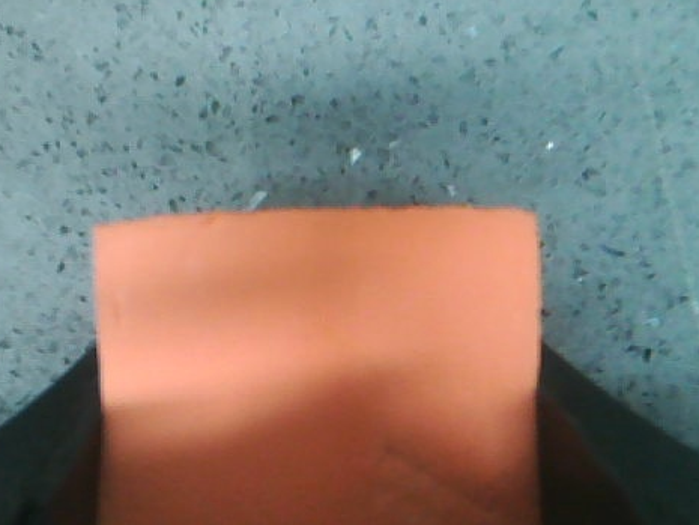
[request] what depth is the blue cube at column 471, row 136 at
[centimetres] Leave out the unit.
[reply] Can't see any blue cube.
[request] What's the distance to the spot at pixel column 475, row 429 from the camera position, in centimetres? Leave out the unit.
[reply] 9.4
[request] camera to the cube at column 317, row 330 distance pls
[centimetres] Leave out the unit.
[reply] 9.1
